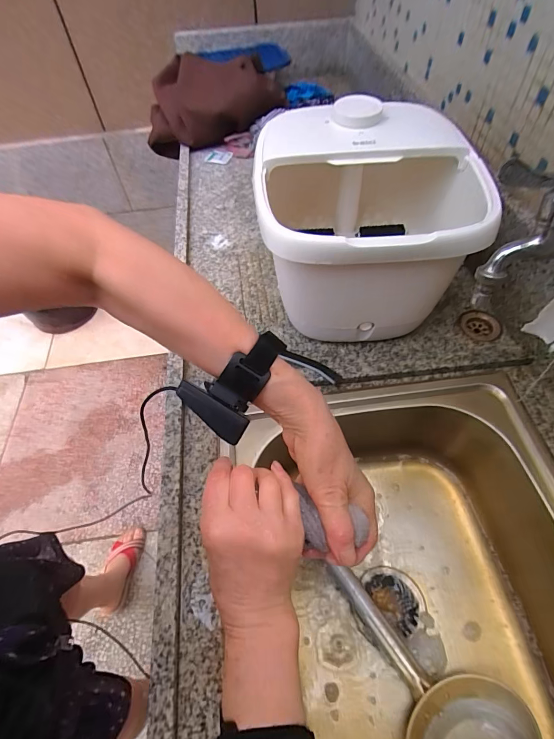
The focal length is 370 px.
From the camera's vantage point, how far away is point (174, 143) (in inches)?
42.37

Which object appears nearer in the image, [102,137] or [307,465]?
[307,465]

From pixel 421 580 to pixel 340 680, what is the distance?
0.606ft

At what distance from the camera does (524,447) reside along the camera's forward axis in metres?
0.525

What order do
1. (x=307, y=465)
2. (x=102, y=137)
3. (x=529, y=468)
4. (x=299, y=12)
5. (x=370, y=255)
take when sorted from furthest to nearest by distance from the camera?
(x=102, y=137), (x=299, y=12), (x=529, y=468), (x=370, y=255), (x=307, y=465)

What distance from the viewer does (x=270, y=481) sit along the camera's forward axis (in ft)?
1.016

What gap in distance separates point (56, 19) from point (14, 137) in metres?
0.449

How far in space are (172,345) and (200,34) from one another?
1.579m

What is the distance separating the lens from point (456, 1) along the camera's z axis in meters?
0.677

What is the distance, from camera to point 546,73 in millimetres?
512

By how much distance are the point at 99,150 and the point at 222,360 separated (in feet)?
5.398

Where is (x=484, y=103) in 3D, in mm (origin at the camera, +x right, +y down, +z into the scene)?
(360, -462, 650)

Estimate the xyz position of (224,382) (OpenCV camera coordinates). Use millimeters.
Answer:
(-44, 11, 317)

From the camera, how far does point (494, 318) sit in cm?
66.2

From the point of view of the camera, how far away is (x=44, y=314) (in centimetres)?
169.6

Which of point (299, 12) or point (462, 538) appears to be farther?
point (299, 12)

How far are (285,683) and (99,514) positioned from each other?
1.230m

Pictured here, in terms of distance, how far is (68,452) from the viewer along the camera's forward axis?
141.1 centimetres

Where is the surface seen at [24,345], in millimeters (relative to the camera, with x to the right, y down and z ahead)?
(-1172, -109, 1738)

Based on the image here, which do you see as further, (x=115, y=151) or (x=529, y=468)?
(x=115, y=151)

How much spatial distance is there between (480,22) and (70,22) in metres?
1.338

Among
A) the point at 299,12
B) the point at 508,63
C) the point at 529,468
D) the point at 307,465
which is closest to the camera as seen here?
the point at 307,465

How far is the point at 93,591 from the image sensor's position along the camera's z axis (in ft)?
3.049
